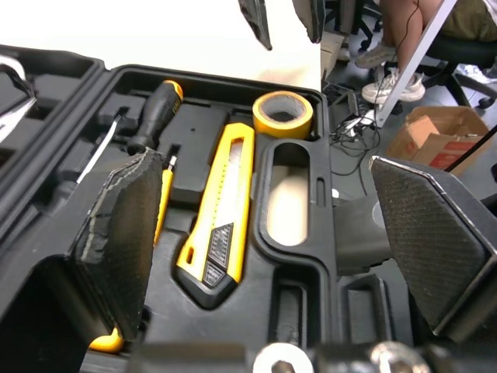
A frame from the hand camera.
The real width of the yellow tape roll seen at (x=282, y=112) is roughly 4.4 centimeters.
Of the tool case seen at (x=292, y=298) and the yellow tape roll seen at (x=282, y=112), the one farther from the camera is the yellow tape roll.
